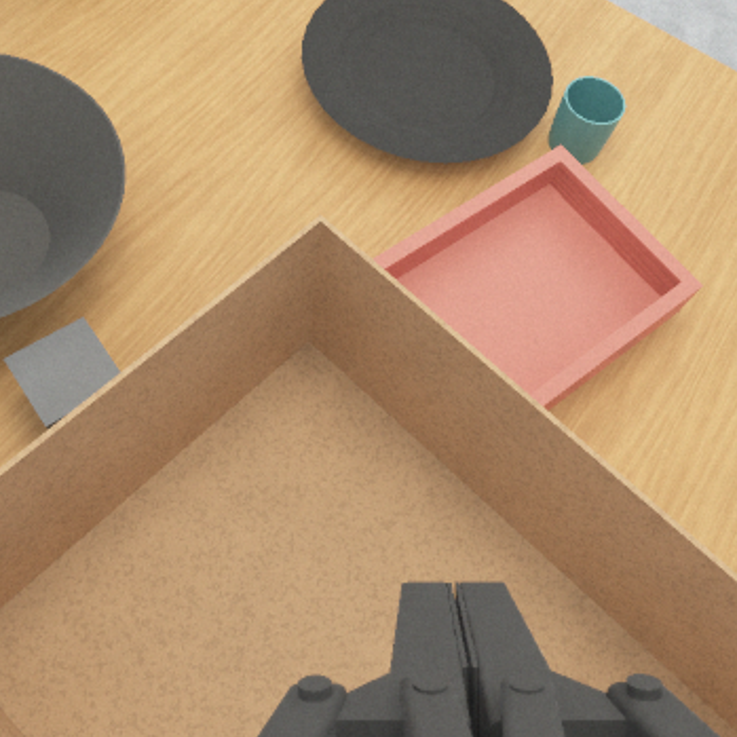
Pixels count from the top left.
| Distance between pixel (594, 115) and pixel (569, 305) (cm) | 12.9 |
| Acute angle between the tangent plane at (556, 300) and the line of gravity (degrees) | 90 |
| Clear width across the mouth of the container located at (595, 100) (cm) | 3.2 |
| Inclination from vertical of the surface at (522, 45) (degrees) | 75 |
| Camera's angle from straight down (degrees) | 26 |
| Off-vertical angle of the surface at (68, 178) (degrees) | 42 |
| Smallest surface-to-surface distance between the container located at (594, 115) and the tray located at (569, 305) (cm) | 1.6 |
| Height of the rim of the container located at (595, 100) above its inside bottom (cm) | 3.2 |
